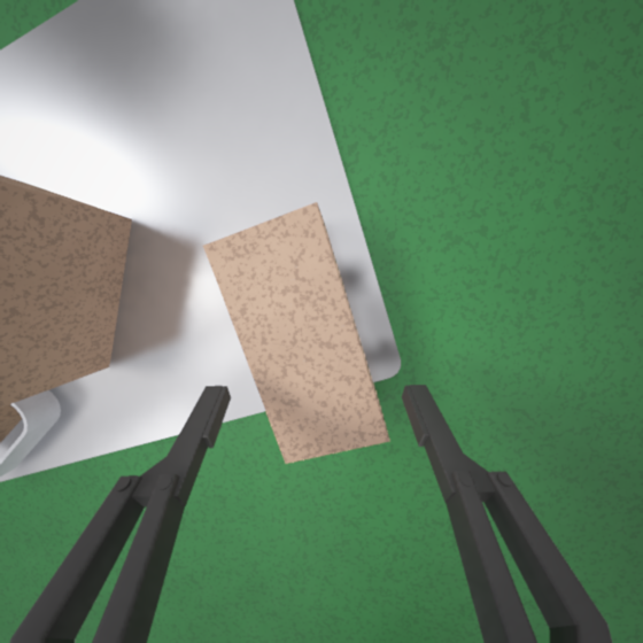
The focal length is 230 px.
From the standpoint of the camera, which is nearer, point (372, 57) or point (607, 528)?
point (372, 57)

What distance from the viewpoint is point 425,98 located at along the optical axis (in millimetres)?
146

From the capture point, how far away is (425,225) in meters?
0.16

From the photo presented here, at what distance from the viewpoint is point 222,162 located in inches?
6.42

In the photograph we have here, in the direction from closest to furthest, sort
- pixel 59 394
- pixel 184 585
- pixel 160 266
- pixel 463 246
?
pixel 463 246 → pixel 160 266 → pixel 59 394 → pixel 184 585

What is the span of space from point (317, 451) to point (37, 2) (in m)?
0.35

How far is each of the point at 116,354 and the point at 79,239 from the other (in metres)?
0.10

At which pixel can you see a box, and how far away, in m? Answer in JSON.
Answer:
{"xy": [299, 334], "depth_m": 0.134}

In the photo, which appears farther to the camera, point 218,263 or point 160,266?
point 160,266

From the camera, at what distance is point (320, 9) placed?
144 millimetres

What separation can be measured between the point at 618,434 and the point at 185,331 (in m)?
0.34

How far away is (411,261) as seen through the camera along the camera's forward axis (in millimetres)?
164

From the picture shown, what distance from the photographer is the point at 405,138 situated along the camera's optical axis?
0.15m

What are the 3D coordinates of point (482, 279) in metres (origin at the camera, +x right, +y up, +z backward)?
(0.111, 0.029, -0.162)

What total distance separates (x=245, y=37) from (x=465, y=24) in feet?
0.44

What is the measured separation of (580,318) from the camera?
0.16 meters

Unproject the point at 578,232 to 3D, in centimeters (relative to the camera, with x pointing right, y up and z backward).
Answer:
(16.5, 5.7, -15.1)

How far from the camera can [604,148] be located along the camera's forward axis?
142 mm
